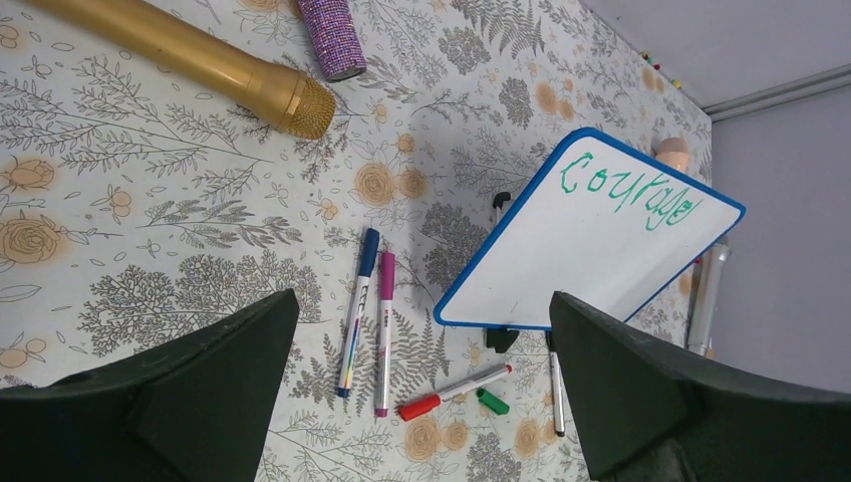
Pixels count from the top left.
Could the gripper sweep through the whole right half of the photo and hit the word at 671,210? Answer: Yes
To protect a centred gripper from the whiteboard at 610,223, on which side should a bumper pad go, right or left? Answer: Right
